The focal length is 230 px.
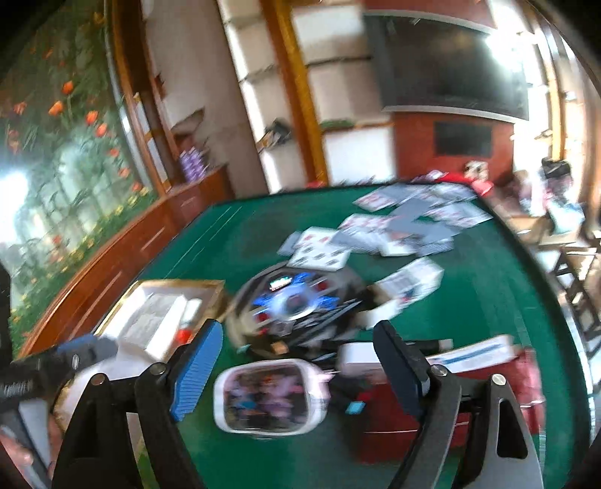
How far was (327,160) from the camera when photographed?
147.5 centimetres

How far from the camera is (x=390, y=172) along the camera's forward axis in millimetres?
1440

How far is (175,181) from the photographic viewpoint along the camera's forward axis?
4.780 ft

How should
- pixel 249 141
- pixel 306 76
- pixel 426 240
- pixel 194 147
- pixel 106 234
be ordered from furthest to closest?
pixel 249 141
pixel 194 147
pixel 306 76
pixel 106 234
pixel 426 240

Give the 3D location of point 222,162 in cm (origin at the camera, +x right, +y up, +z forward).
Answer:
(-59.5, 77.7, 166.1)

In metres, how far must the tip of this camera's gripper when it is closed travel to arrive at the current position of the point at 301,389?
0.077

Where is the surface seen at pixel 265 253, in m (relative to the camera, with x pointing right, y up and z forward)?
(-0.058, 0.011, 0.424)

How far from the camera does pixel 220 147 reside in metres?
1.588

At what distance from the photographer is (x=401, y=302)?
241 millimetres

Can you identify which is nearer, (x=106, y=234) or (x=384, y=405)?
(x=384, y=405)

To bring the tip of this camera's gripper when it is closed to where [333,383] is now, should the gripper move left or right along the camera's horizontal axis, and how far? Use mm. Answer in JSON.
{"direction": "right", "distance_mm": 33}

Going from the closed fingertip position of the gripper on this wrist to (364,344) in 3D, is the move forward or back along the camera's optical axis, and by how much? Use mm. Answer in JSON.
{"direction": "forward", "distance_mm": 62}

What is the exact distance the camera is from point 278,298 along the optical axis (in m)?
0.321

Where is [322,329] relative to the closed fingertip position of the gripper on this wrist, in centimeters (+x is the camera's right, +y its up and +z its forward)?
(2.8, -4.3, 12.6)

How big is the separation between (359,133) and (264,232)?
1.229 metres

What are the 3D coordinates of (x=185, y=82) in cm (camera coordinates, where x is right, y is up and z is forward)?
(-87.3, 139.0, 124.9)

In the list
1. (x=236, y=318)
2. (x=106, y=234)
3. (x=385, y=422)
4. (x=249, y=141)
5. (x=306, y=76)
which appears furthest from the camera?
(x=249, y=141)

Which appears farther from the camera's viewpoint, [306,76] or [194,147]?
[194,147]

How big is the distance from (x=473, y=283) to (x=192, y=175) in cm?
161.5

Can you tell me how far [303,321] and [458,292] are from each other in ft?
0.687

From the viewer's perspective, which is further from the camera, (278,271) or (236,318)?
(278,271)

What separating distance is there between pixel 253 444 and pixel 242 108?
178.2cm

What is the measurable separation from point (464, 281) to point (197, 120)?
1833 mm

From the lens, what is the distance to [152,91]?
1.022 m

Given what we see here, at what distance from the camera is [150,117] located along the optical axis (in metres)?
1.154

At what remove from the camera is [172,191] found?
1363 mm

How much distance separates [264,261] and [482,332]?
1.161 feet
